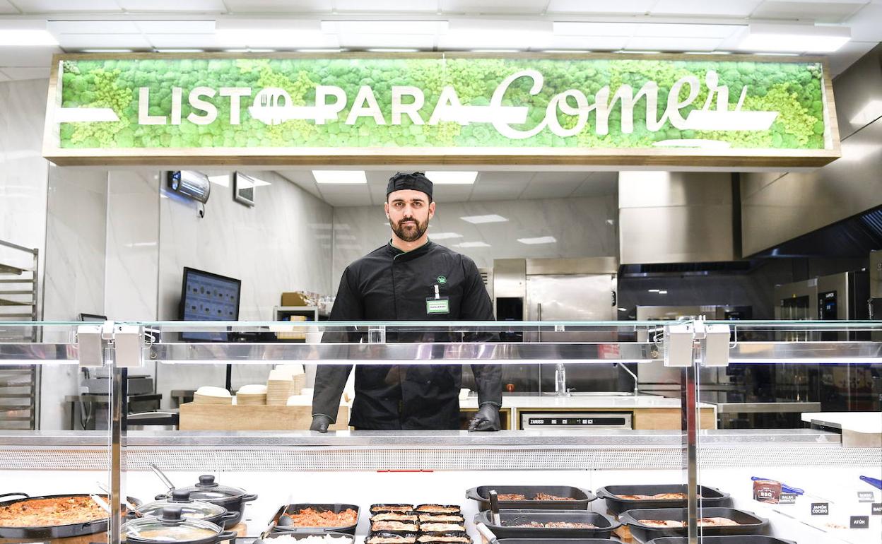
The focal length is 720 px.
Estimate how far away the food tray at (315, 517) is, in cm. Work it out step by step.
Edges: (273, 517), (358, 520)
Actual span ≈ 20.2 cm
Span in pixels = √((358 - 273)² + (520 - 517)²) = 85 px
Depth = focal length × actual span / span in pixels = 720 × 20.2 / 85 = 171.1 cm
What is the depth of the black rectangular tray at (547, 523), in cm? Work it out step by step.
Edges: (476, 523), (619, 523)
Actual span ≈ 32.0 cm
Span in pixels = 619 - 476 = 143 px
Depth = focal length × actual span / span in pixels = 720 × 32.0 / 143 = 161.1 cm
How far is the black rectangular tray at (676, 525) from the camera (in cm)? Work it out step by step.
Edges: (628, 527), (764, 519)
Actual span ≈ 30.9 cm
Span in pixels = √((764 - 628)² + (527 - 519)²) = 136 px
Depth = focal length × actual span / span in pixels = 720 × 30.9 / 136 = 163.6 cm
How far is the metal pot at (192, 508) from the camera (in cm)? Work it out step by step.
Edges: (136, 506), (236, 517)
Actual span ≈ 20.9 cm
Span in pixels = √((236 - 136)² + (517 - 506)²) = 101 px
Depth = focal length × actual span / span in pixels = 720 × 20.9 / 101 = 149.0 cm
